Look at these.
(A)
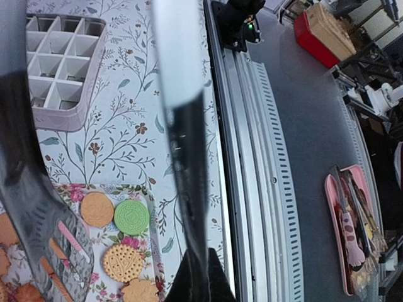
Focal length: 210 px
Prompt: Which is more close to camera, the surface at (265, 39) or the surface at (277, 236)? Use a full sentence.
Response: When the surface at (265, 39) and the surface at (277, 236) are compared by distance to the camera, the closer is the surface at (277, 236).

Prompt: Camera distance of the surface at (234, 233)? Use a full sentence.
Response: Along the camera's viewing axis, the surface at (234, 233) is 31.3 centimetres out.

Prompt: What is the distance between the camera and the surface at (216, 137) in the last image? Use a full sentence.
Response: The distance between the lens and the surface at (216, 137) in the last image is 35.5 centimetres.

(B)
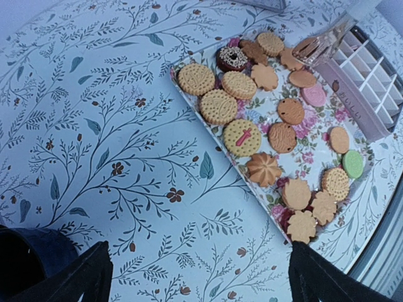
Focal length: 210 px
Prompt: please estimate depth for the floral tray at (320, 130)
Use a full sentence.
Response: From where the picture was taken, the floral tray at (320, 130) is about 28.2 centimetres away.

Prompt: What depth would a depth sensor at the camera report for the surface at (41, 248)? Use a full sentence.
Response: The image puts the surface at (41, 248) at a depth of 14.3 centimetres.

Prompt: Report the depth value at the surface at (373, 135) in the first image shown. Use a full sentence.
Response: The scene depth at the surface at (373, 135) in the first image shown is 79.9 centimetres.

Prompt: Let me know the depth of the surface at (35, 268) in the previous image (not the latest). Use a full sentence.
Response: The surface at (35, 268) in the previous image (not the latest) is at a depth of 16.0 centimetres.

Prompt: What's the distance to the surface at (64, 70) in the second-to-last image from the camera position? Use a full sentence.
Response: As far as I can tell, the surface at (64, 70) in the second-to-last image is 23.8 centimetres from the camera.

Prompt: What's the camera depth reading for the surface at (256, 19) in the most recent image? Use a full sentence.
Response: The camera's distance to the surface at (256, 19) in the most recent image comes out to 33.7 centimetres.

